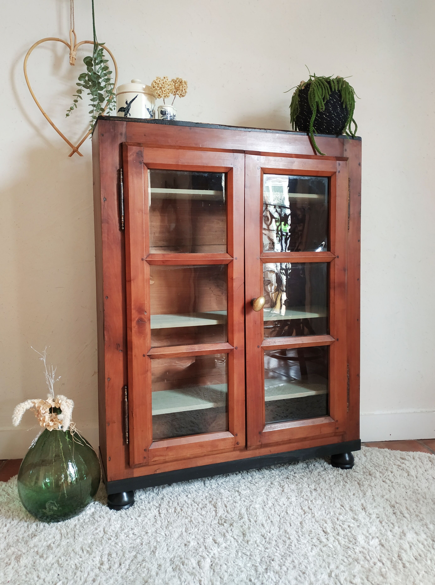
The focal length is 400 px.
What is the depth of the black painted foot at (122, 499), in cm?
134.0
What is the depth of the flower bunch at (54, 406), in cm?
119.9
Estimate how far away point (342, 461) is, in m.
1.464
